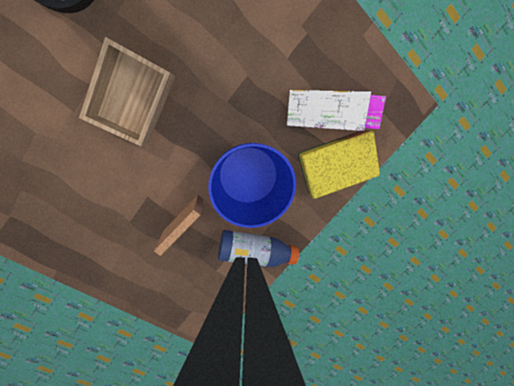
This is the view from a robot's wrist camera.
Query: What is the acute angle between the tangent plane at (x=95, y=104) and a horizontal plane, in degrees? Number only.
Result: 90
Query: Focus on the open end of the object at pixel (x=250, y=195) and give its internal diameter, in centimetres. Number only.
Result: 10.7
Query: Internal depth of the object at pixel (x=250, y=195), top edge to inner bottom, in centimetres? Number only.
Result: 5.9
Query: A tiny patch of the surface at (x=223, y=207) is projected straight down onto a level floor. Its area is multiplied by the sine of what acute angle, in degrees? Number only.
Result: 8
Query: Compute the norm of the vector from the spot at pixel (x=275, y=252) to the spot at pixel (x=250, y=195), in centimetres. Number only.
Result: 9.5
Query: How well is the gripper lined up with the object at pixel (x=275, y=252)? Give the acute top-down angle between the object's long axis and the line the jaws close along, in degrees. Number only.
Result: 11
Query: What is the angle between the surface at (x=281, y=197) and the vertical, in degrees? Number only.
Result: 10
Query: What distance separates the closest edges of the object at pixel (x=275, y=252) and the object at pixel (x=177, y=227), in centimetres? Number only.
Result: 5.3
